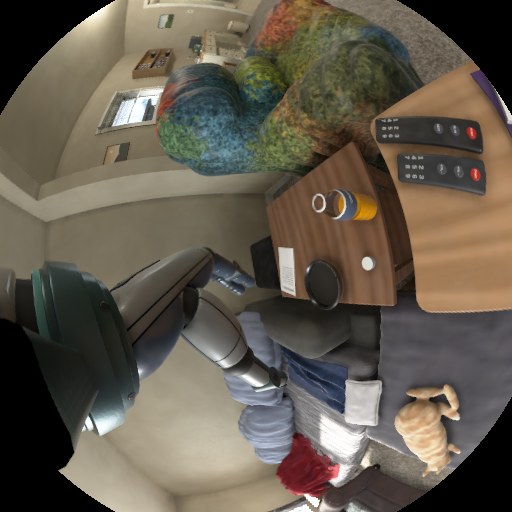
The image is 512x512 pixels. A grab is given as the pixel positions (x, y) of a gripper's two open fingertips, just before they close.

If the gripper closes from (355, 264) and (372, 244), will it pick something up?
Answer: No

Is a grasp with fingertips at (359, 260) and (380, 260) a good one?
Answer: Yes

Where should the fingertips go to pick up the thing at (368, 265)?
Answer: [[366, 252], [373, 273]]

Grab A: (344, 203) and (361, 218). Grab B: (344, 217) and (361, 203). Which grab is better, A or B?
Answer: A

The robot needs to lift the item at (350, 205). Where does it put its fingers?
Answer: [[347, 185], [349, 224]]

